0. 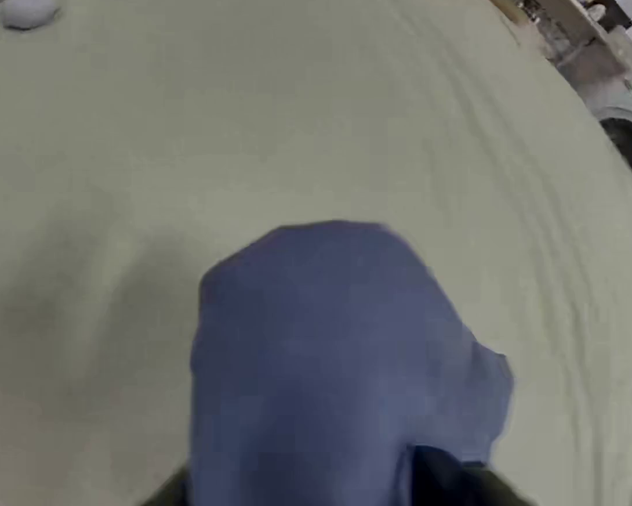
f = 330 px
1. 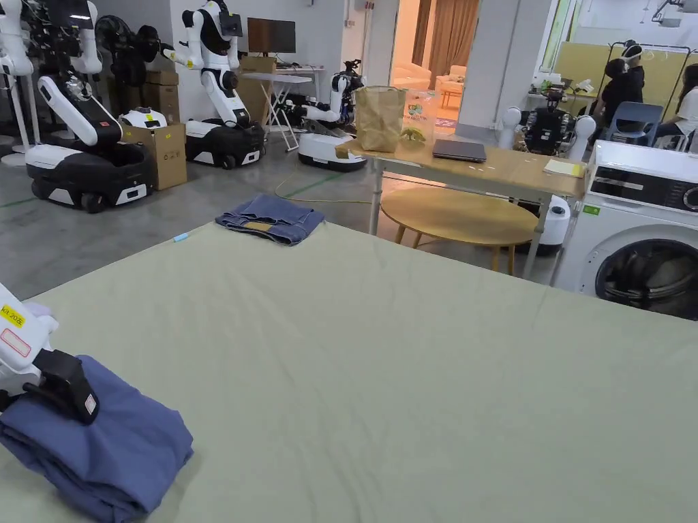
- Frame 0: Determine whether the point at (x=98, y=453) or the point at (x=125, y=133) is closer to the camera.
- The point at (x=98, y=453).
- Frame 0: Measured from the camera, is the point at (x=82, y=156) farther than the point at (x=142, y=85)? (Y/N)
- N.
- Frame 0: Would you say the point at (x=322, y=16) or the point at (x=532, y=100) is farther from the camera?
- The point at (x=532, y=100).
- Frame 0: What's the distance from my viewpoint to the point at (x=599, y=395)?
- 28.8 cm.
